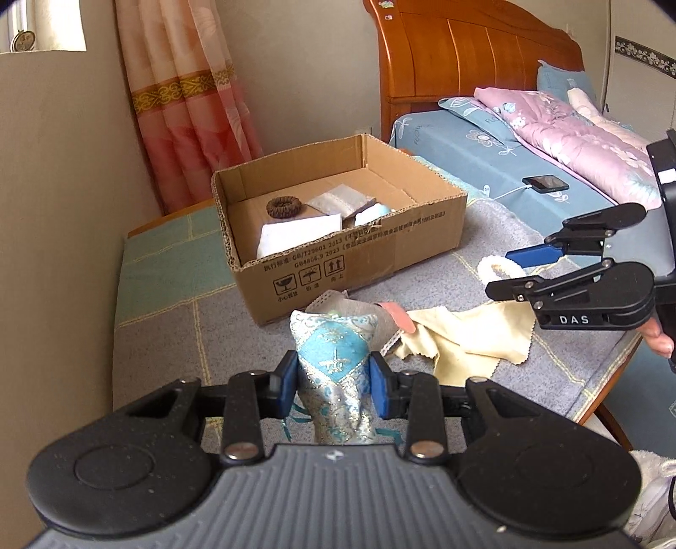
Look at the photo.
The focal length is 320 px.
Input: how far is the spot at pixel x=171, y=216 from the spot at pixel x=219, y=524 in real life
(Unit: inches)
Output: That's roughly 20.6 in.
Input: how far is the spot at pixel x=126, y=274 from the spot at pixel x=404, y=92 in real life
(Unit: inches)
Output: That's roughly 46.5 in.
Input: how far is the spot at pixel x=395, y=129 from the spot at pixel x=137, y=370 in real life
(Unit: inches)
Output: That's roughly 48.1 in.
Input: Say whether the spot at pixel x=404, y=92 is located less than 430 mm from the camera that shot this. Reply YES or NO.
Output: NO
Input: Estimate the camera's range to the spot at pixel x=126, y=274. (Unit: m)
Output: 0.374 m, roughly.
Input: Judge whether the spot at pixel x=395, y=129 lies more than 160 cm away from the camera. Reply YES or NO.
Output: NO
